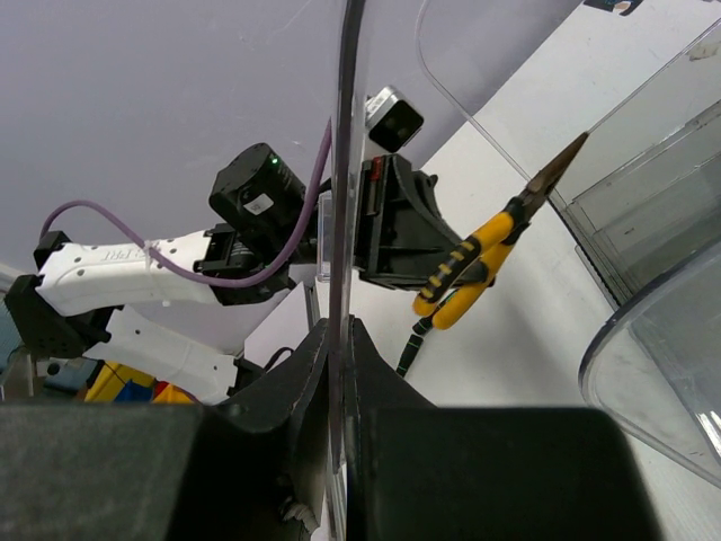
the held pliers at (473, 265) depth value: 11.6 inches
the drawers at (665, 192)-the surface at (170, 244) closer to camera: the drawers at (665, 192)
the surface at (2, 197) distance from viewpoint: 29.3 inches
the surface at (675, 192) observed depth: 12.4 inches
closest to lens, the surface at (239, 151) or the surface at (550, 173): the surface at (550, 173)
